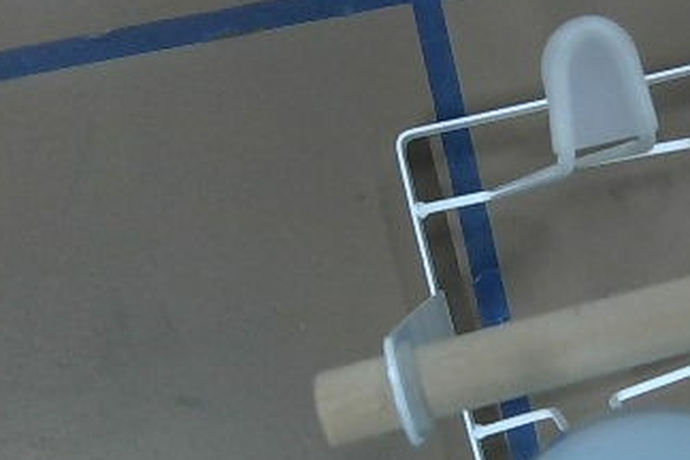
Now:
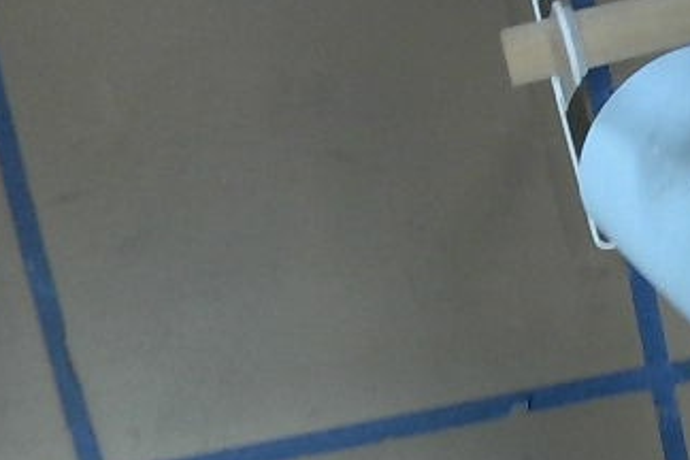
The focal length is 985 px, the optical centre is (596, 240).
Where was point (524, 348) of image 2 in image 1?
out of view
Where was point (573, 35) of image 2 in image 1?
[407, 388]
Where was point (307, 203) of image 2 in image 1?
[144, 457]
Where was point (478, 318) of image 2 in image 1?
out of view
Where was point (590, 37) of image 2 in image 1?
[431, 384]
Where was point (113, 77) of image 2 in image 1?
out of view
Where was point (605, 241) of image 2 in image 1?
out of view
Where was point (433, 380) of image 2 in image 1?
out of view
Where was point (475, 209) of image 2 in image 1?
out of view
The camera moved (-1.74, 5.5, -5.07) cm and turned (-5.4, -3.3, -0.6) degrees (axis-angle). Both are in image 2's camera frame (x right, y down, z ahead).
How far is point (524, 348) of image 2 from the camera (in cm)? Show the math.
Same point in image 1: out of view, so can't triangulate
Depth ≈ 40.3 cm
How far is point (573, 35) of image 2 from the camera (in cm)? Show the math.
Same point in image 1: (407, 388)
Lens distortion: small
Corrected for the turn = (407, 388) rotated by (5.4, 3.3, 0.6) degrees = (466, 292)
Shift in y = 292 - 35 = 257 px
Pixels from centre = 292 - 240 = 52 px
Depth = (focal length × move down - pixels from centre × move ahead) / shift = (985 × 5.5 - 52 × (-5.07)) / 257 = (5417.5 - (-263.64)) / 257 = 5681.14 / 257 = 22.1 cm
